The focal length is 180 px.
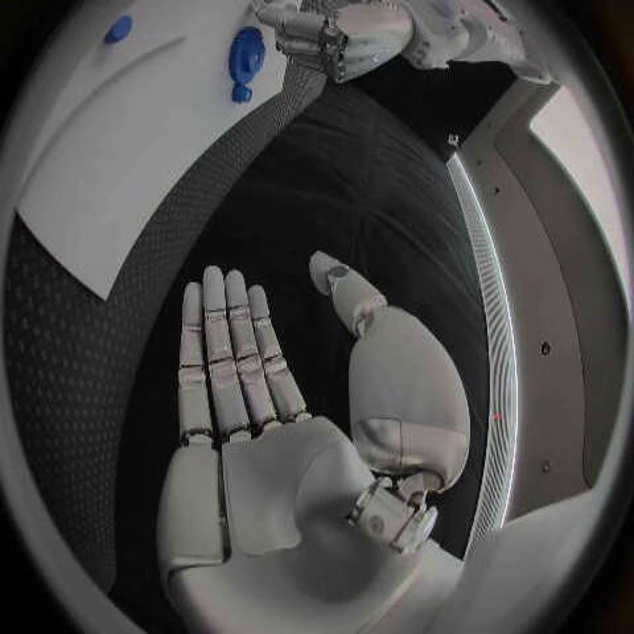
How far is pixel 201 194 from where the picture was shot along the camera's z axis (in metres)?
0.193

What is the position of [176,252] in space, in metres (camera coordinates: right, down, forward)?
(-0.180, -0.068, 0.189)

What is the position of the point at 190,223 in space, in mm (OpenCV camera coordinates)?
(-167, -103, 198)

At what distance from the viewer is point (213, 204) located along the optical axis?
0.770 feet

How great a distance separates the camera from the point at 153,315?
178 mm

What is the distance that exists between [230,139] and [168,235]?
0.461ft

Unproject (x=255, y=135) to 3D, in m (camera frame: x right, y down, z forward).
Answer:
(-0.103, -0.265, 0.250)

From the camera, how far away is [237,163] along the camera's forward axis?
243mm

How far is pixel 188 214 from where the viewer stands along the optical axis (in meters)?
0.183

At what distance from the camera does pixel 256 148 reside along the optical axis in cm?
28.3

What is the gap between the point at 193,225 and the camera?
0.674 feet

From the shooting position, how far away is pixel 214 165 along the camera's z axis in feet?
0.621

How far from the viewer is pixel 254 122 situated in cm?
22.2
